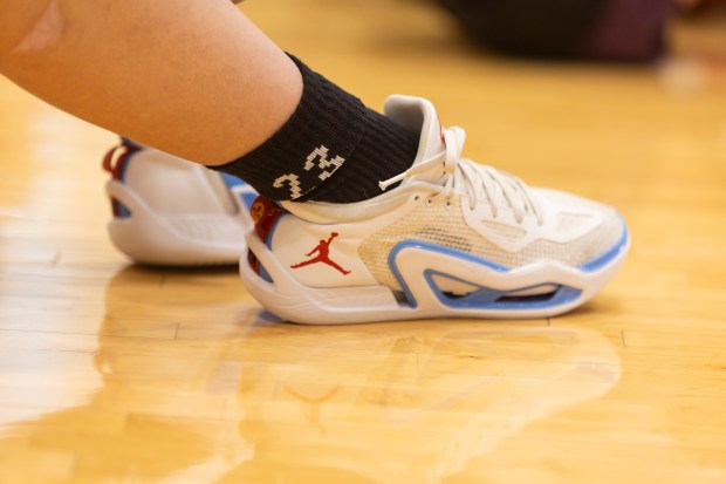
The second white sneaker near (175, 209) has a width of 0.12m.
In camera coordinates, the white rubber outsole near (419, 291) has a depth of 1.27m.
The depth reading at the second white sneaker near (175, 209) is 1.37m.
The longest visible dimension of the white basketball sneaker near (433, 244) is 0.30m.
